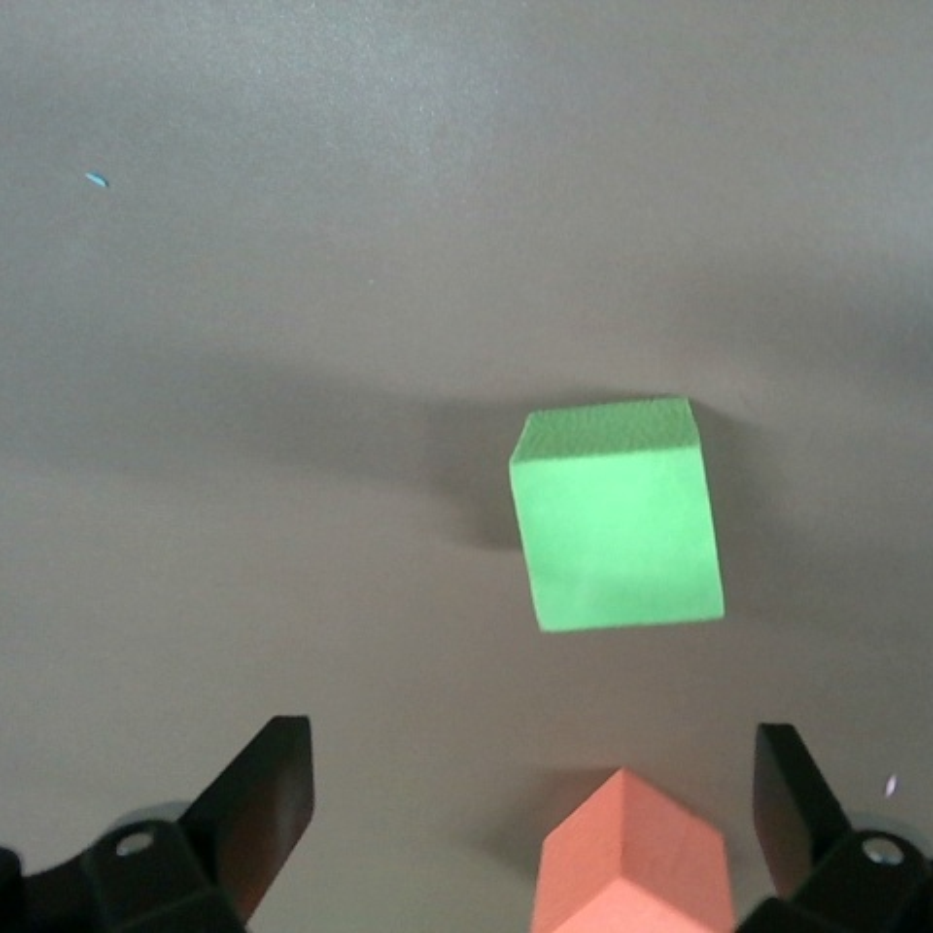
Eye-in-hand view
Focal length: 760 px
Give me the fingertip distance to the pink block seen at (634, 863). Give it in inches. Approximately 6.6 inches.
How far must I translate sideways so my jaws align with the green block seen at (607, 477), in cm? Something like 1.8 centimeters right.
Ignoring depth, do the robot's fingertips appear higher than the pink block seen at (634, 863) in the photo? Yes.
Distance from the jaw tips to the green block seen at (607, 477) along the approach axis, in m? I'd say 0.069 meters.
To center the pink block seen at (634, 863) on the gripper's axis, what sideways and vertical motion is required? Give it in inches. Move the gripper 1.2 inches right and 4.2 inches down.
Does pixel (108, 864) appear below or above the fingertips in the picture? Pixel (108, 864) appears below the fingertips in the picture.
